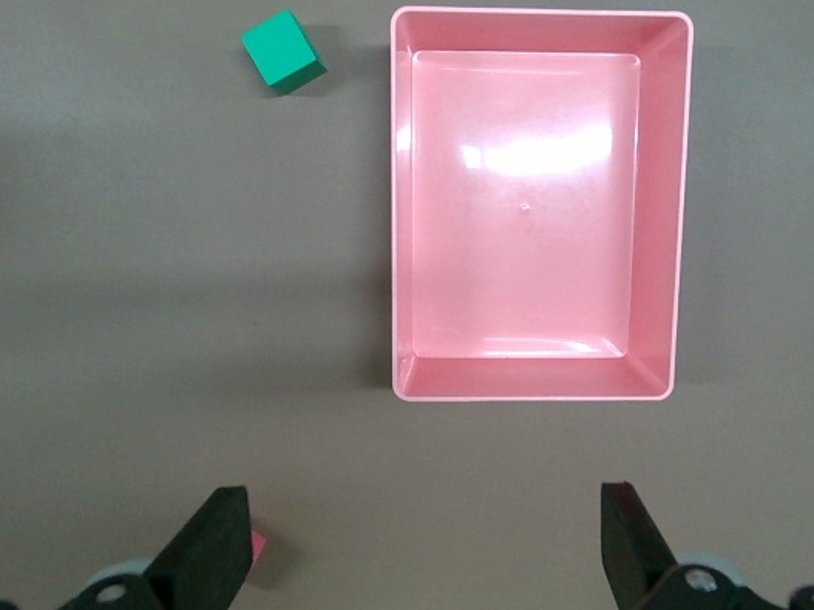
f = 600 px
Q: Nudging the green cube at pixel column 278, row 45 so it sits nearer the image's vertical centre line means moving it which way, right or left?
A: right
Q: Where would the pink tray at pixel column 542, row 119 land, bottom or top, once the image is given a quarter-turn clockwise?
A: bottom
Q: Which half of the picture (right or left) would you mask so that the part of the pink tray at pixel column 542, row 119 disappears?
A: right
